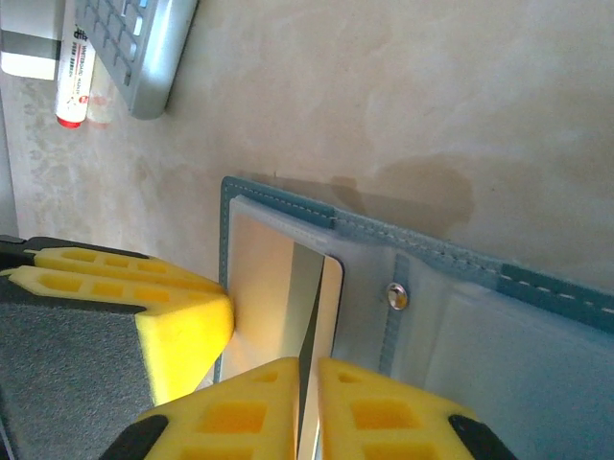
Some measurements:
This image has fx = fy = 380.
distance from camera to the silver keypad at <134, 43>? Round it.
The silver keypad at <134, 43> sits about 14 cm away.
Give me the depth of pixel <405, 258>. Round it.
Around 9 cm.
Tell me the distance from the viewpoint to the gold-tan card at <332, 307>. Round it.
Roughly 10 cm from the viewpoint.
4.3 cm — is pixel <426, 209> closer than that to the camera?
no
Figure out the depth difference between pixel <134, 27> and the closer pixel <442, 94>
Round it.
Pixel <134, 27> is 6 cm farther back.
What distance separates pixel <561, 144> from the camera? Round it.
It's roughly 7 cm from the lens.
